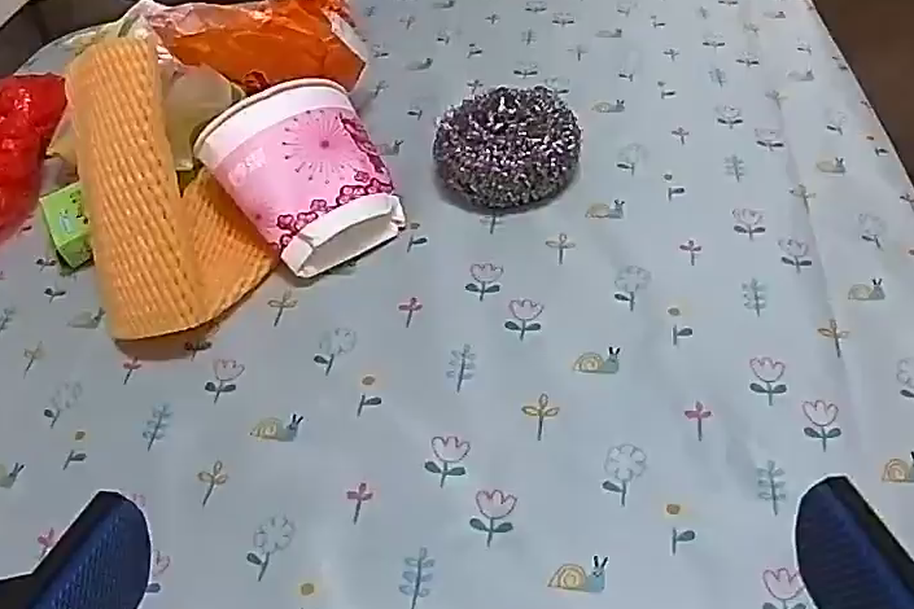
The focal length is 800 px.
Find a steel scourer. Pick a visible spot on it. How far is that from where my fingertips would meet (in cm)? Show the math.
Where the fingertips would meet: at (465, 464), depth ~ 13.1 cm
Steel scourer: at (507, 145), depth ~ 39.3 cm
Forward = object depth - fingertip depth = 39.3 - 13.1 = 26.2 cm
Right of the fingertips ~ 2.0 cm
Down from the fingertips ~ -8.9 cm
Straight-line distance = sqrt(forward**2 + right**2 + down**2) = sqrt(26.2**2 + 2.0**2 + (-8.9)**2) = 27.7 cm
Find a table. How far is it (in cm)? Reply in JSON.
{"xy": [466, 402], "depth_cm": 32.1}
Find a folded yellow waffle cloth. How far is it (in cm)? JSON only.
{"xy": [148, 207], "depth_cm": 33.4}
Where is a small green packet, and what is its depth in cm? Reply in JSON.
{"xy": [66, 223], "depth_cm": 39.8}
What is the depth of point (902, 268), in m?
0.349
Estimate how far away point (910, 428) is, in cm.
28.5
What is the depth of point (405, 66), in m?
0.527
